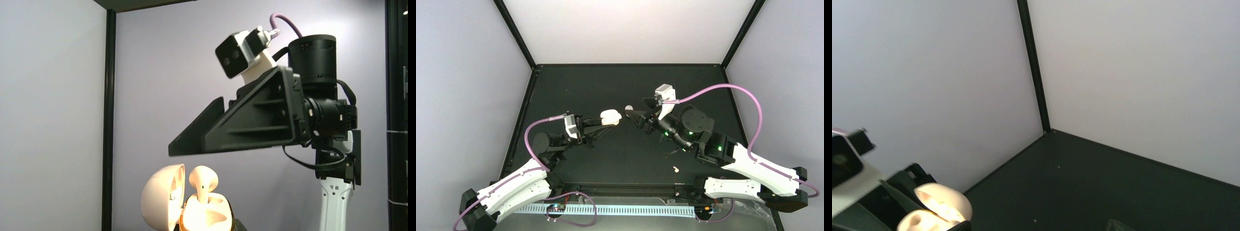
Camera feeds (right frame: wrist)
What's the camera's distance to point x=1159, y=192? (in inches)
Roughly 23 in.

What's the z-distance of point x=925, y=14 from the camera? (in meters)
Roughly 0.60 m.

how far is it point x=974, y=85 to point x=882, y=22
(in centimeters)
Roughly 31 cm.

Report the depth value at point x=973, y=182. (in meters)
Roughly 0.83 m.

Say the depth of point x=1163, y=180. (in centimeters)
Roughly 62 cm.

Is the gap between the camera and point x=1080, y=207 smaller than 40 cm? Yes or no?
No.

